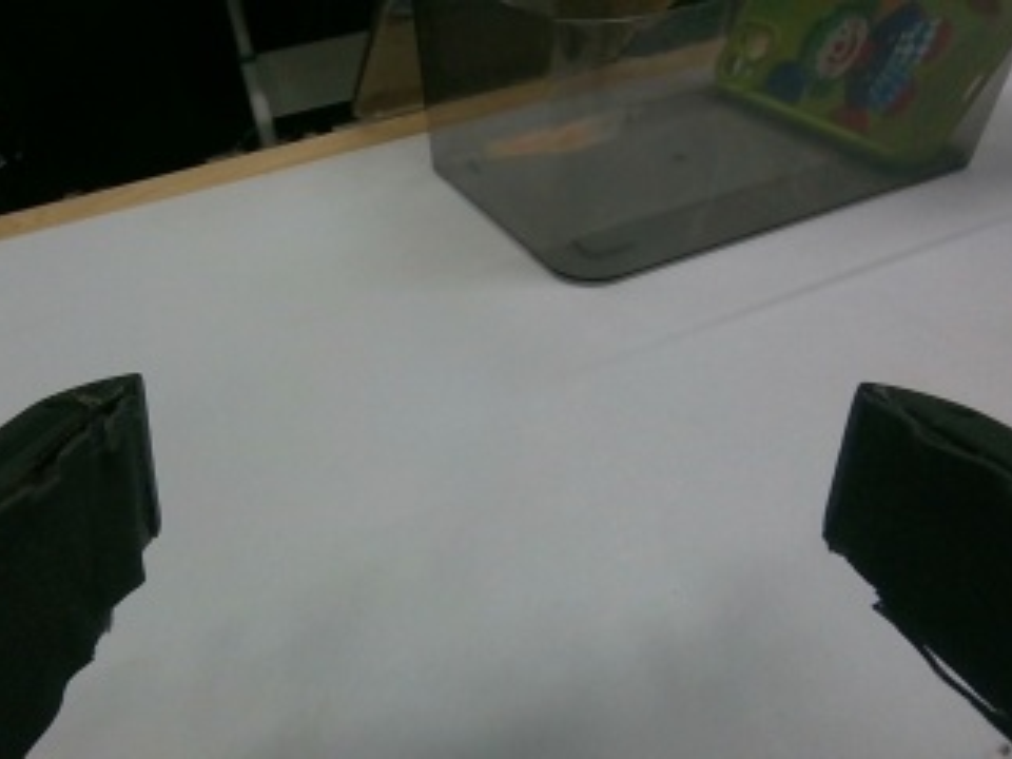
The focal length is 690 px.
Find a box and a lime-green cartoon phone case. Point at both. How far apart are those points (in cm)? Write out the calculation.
Box: pixel (656, 124), depth ≈ 24.2 cm
Lime-green cartoon phone case: pixel (871, 71), depth ≈ 26.5 cm
Gap in the image plane ≈ 9.6 cm
Depth gap = 26.5 − 24.2 = 2.3 cm
Straight-line distance = √(gap in the image plane² + depth gap²) = √(9.6² + 2.3²) = 9.9 cm
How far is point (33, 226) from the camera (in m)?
0.432
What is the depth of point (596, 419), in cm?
21.9
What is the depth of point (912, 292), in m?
0.253
